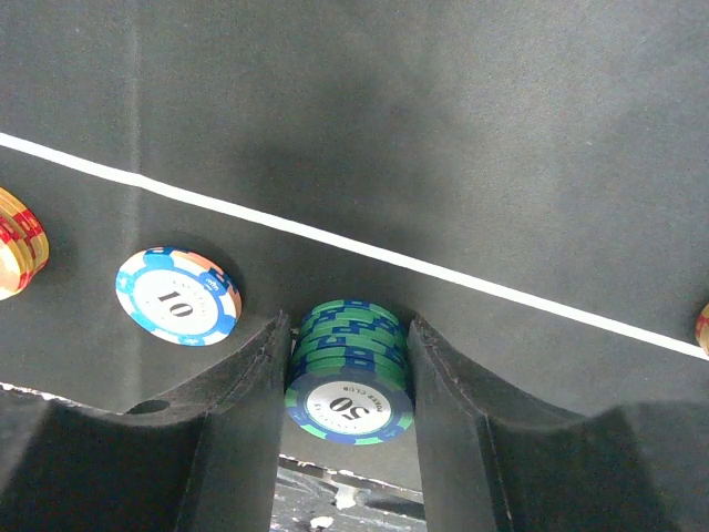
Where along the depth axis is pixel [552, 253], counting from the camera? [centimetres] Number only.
12.7
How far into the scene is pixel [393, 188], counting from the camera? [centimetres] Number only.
11.9
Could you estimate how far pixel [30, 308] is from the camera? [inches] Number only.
6.5
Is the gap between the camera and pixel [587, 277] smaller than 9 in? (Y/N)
Y
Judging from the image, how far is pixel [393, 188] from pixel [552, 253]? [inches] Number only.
2.0
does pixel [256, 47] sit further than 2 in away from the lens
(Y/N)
Y
